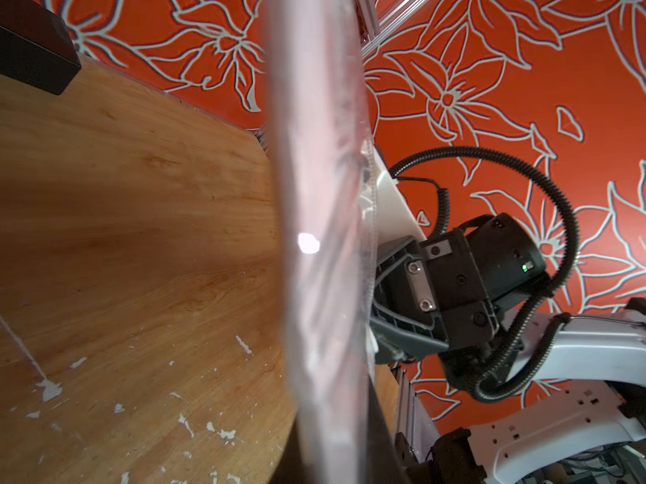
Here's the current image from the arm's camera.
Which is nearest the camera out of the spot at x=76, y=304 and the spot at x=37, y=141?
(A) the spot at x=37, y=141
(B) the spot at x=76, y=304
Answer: (B) the spot at x=76, y=304
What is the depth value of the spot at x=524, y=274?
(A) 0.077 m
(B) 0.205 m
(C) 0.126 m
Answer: (B) 0.205 m
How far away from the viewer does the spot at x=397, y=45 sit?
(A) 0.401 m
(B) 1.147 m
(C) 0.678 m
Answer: (C) 0.678 m
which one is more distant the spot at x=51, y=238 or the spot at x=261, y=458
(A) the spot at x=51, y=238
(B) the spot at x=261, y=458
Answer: (B) the spot at x=261, y=458
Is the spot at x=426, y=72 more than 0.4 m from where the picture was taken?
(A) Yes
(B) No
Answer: (A) Yes
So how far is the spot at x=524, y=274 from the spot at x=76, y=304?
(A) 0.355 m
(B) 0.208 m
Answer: (A) 0.355 m
